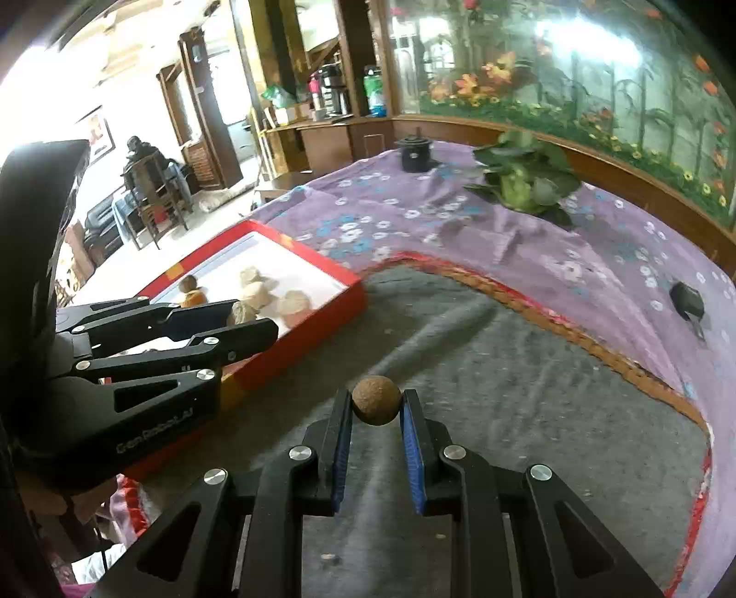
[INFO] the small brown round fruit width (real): 0.020 meters
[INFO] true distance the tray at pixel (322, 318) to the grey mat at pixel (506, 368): 0.141 meters
